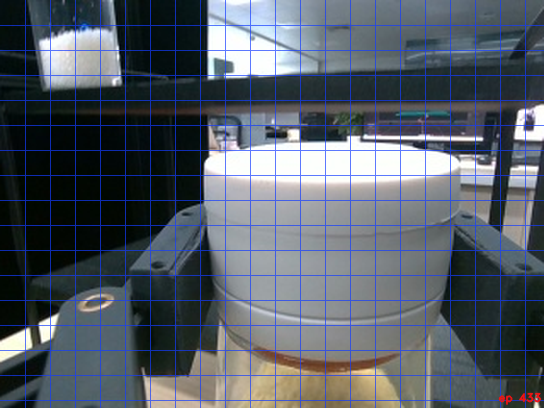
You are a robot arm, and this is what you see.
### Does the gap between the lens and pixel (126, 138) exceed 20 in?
Yes.

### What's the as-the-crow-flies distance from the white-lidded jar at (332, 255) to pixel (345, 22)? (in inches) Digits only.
237.5

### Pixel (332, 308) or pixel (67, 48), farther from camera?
pixel (67, 48)

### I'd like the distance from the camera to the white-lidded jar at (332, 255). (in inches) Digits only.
2.4

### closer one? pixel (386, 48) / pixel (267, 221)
pixel (267, 221)

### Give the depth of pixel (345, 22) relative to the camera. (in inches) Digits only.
211.1

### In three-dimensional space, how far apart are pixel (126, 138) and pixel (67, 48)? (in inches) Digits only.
47.6

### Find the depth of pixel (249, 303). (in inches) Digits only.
2.7

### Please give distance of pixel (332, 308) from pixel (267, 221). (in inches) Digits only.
0.7

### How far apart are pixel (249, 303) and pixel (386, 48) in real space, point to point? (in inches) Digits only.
241.8

